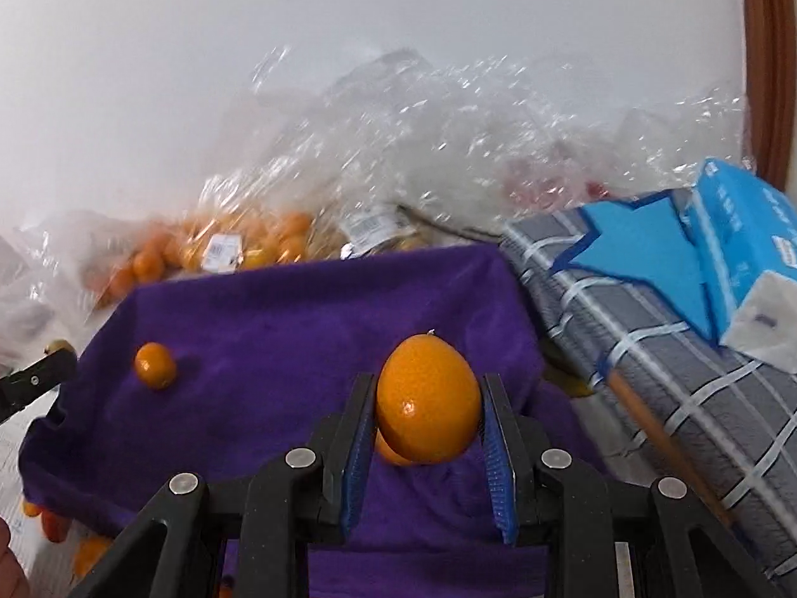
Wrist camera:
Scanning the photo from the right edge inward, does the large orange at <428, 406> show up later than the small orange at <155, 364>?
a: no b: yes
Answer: a
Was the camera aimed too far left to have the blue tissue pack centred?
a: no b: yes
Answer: b
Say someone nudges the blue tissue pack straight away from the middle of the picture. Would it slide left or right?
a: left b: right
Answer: b
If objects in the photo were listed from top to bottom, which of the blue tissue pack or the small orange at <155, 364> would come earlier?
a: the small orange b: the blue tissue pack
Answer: b
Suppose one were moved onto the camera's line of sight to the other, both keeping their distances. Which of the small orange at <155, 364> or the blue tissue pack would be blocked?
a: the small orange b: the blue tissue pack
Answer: a
